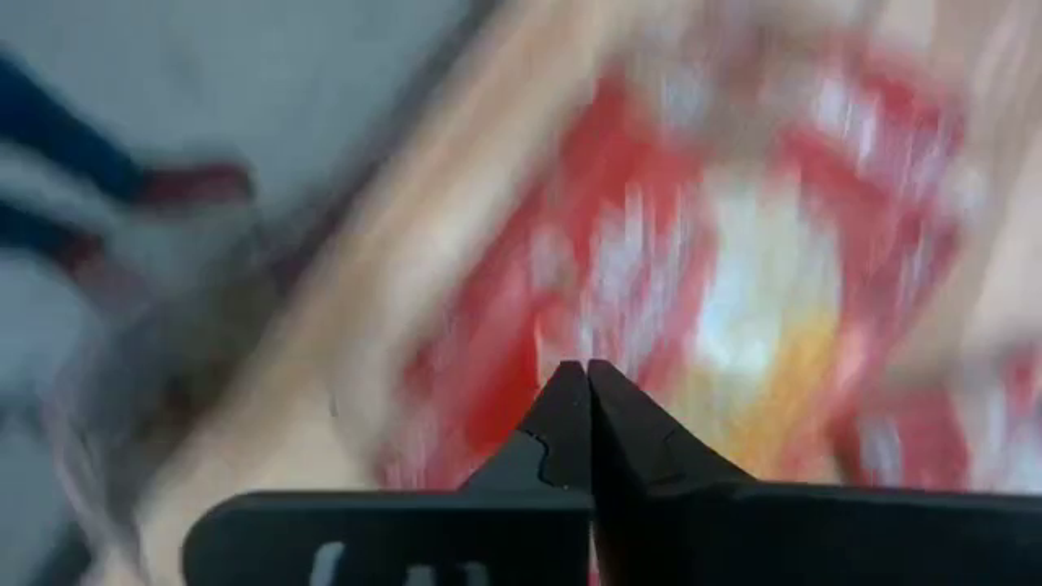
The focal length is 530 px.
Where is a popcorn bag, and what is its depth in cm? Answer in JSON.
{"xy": [816, 222], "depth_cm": 20.5}
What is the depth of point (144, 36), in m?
1.126
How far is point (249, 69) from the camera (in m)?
1.116
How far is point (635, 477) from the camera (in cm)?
6.4
